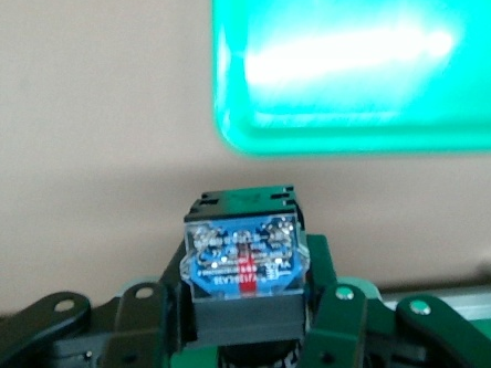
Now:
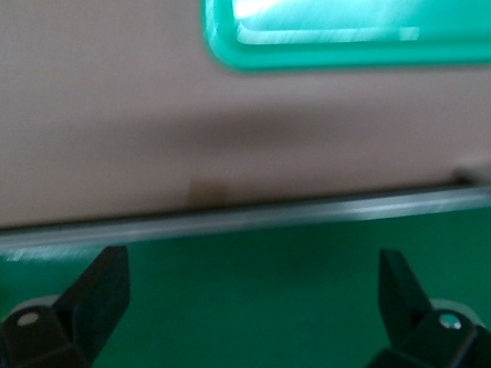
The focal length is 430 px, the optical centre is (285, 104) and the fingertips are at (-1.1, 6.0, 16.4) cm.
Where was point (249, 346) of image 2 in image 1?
out of view
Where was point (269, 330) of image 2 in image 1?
out of view
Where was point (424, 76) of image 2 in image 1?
[445, 163]
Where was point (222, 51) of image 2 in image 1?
[234, 135]
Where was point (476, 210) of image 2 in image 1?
out of view
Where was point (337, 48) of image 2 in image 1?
[353, 133]
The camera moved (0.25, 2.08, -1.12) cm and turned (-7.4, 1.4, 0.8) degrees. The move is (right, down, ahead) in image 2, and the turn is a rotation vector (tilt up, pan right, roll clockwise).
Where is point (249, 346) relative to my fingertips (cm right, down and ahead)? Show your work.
Match in image 1: out of view, so can't triangulate
Depth: about 26.3 cm
Right of the camera: about -2.3 cm
Down from the camera: about 15.0 cm
Offset = (right, down, depth) - fingertips = (-2.3, 15.0, 26.3) - (-1.1, 6.0, 16.4) = (-1.2, 9.0, 9.9) cm
Between the fingers? no
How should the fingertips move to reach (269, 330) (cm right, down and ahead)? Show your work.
Match in image 1: out of view, so can't triangulate
Depth: about 26.3 cm
Right of the camera: about -1.0 cm
Down from the camera: about 14.0 cm
Offset = (right, down, depth) - fingertips = (-1.0, 14.0, 26.3) - (-1.1, 6.0, 16.4) = (0.1, 8.0, 9.9) cm
Between the fingers? no
